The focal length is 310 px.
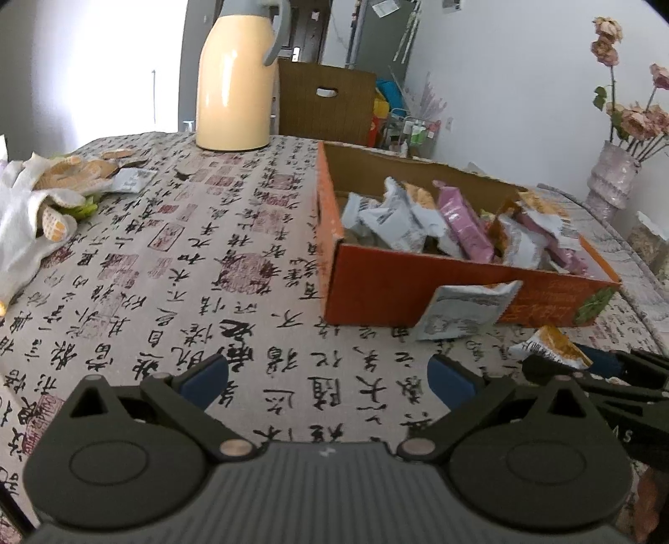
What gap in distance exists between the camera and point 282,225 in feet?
1.053

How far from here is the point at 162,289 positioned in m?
0.221

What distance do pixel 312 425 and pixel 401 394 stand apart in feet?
0.202

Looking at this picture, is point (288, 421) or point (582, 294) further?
point (582, 294)

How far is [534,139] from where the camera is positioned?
97.6 cm

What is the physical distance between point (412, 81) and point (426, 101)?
49.9 centimetres

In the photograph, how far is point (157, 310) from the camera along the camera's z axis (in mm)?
205

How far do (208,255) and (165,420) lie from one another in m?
0.213

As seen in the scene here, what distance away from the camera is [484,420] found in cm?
6.7

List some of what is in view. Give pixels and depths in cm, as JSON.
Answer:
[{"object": "box", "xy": [376, 289], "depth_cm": 20.0}, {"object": "tall yellow thermos jug", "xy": [234, 88], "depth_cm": 42.4}]

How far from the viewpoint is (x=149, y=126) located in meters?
2.200

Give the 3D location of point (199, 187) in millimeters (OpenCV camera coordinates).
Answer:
(-166, -119, 366)

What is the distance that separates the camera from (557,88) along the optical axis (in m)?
0.780

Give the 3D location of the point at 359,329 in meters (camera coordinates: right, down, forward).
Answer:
(0.022, 0.036, 0.226)

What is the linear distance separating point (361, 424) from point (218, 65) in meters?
0.527

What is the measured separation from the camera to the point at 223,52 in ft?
1.260

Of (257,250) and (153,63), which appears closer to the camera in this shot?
(257,250)

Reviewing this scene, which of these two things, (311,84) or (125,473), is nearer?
(125,473)
